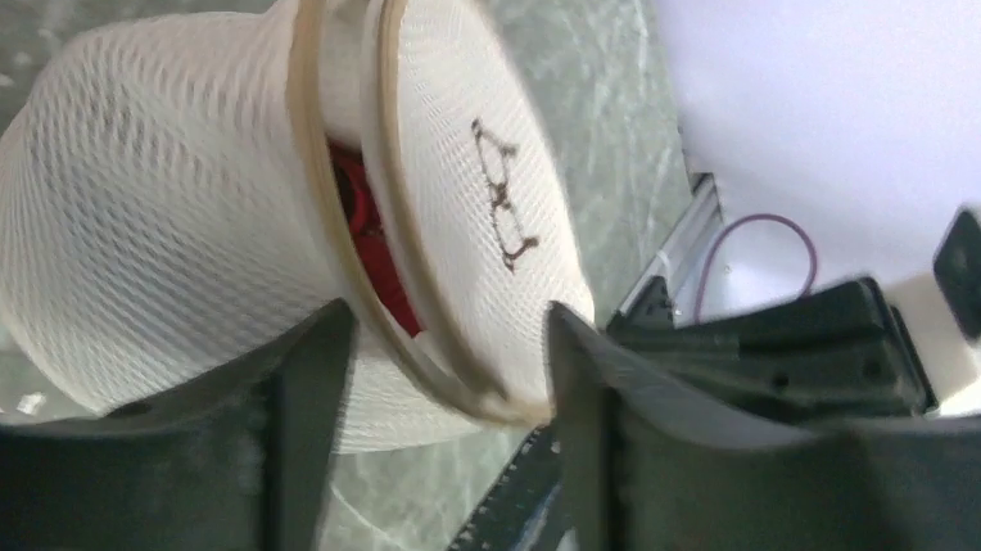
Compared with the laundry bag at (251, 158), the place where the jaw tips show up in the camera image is lower.
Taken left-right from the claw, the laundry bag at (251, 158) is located 46 mm left.
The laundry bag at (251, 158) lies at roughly 131 mm from the camera.
